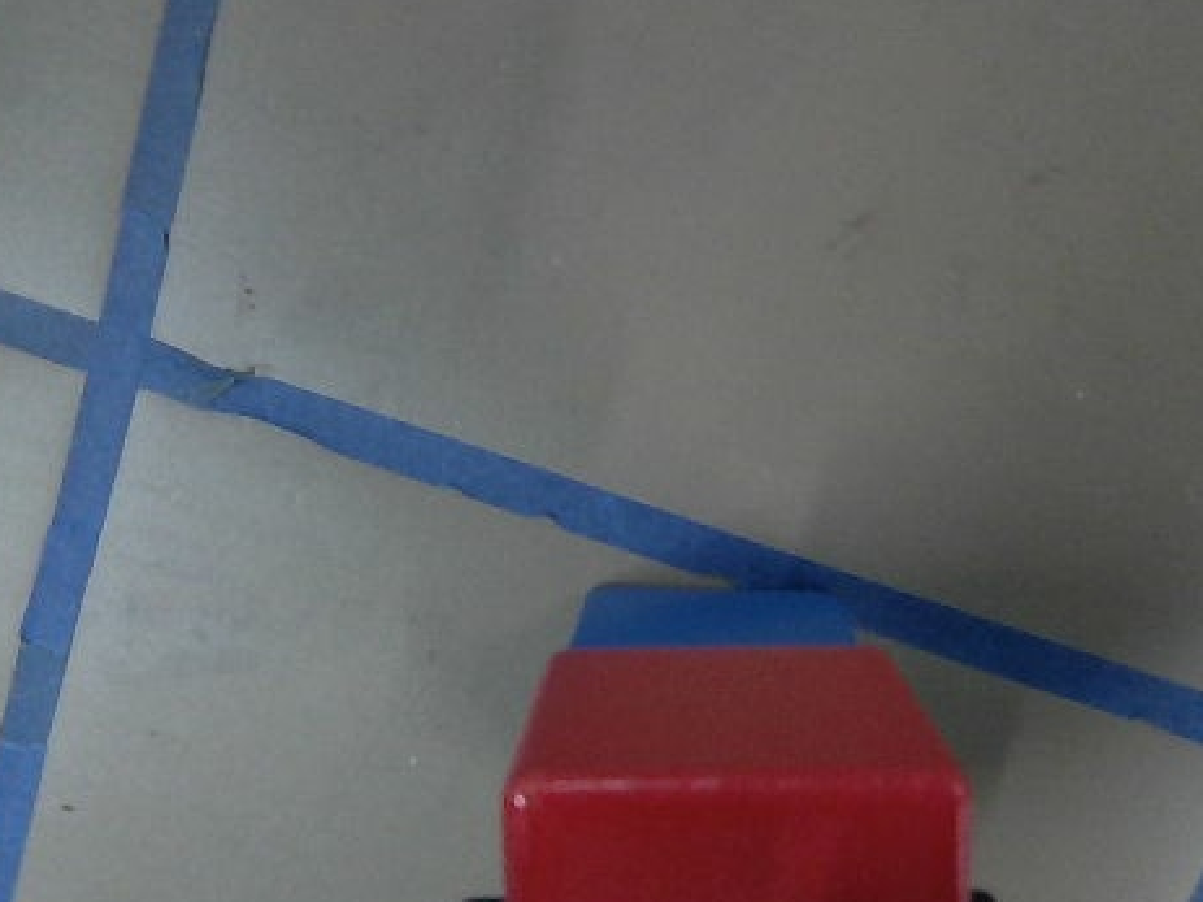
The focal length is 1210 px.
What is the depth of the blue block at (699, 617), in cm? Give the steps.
Physical size: about 4.8 cm
Endpoints: (580, 617), (853, 617)
Size in pixels = 853 - 580 = 273 px
Depth = focal length * physical size / size in pixels = 1210 * 4.8 / 273 = 21.3 cm
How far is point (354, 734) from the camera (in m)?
0.24
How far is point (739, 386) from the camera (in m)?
0.22
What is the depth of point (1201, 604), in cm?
22.7
